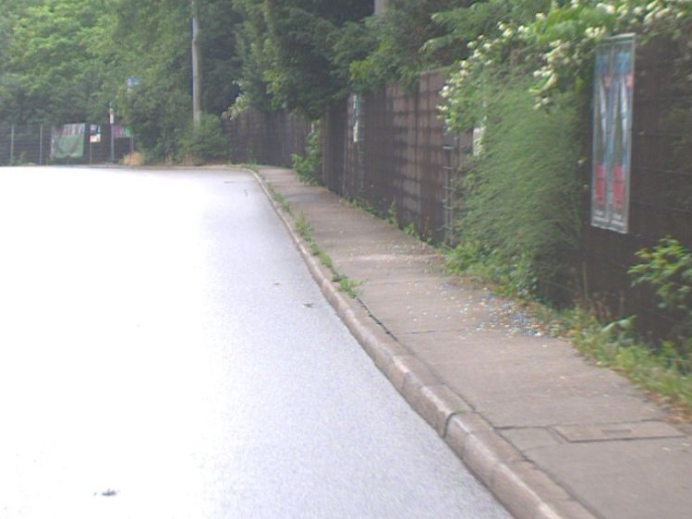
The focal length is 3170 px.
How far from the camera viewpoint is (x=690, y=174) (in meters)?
17.7

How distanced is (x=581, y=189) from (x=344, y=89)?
3544 centimetres

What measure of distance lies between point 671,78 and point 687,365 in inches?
112

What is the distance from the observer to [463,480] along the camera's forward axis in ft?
45.2

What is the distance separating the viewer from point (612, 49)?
20.4 meters

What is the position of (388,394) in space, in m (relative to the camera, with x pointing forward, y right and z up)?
(17.69, 0.23, -0.75)

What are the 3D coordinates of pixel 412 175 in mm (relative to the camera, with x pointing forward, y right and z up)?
(43573, 910, 1136)

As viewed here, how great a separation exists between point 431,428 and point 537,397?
560 mm

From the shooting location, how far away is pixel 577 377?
17.2 metres

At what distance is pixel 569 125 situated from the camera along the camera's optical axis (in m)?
21.5

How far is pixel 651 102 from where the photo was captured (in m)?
19.4

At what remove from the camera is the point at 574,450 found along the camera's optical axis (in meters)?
13.6

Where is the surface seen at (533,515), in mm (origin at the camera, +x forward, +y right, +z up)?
(12600, 740, -1004)

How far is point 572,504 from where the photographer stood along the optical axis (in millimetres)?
11970

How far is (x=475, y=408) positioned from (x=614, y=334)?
271 centimetres

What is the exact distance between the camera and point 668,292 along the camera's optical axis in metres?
18.6

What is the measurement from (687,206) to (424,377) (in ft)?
6.21
